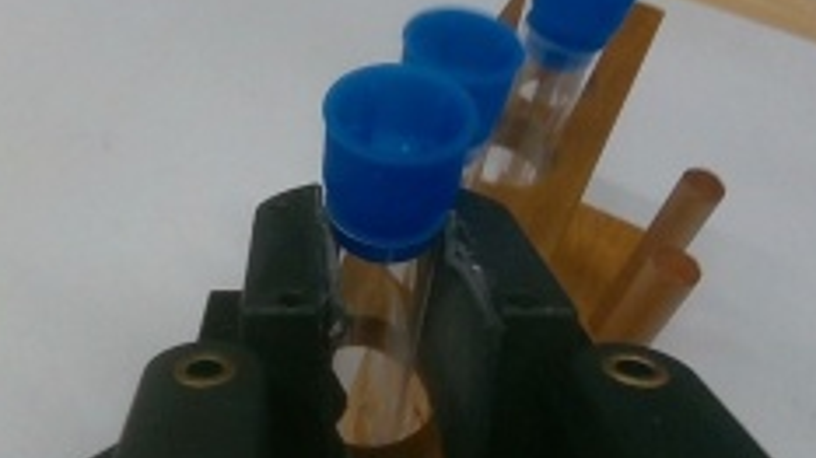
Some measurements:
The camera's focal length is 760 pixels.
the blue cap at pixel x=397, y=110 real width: 0.013 m.
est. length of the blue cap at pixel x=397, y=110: 0.020 m.
